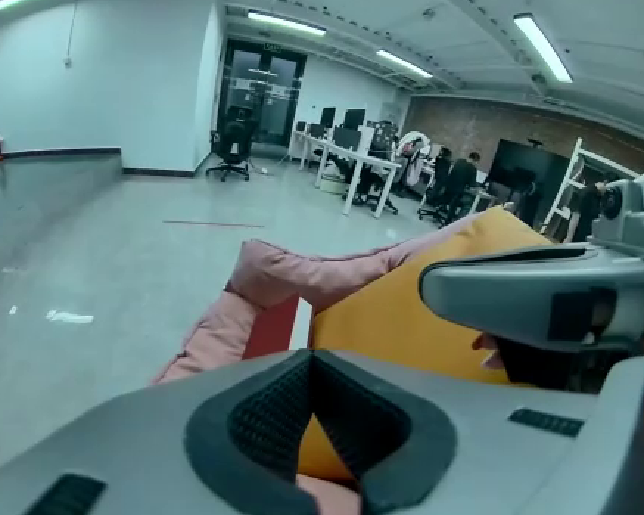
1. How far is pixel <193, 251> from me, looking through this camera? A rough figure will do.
Roughly 1.43 m
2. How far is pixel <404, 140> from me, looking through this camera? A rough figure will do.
Roughly 2.91 m
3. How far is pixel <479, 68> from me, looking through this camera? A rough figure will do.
Roughly 2.61 m
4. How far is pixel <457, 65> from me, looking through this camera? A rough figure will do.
Roughly 2.90 m
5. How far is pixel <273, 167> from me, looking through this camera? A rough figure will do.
Roughly 3.98 m
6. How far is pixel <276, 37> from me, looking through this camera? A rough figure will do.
Roughly 3.26 m
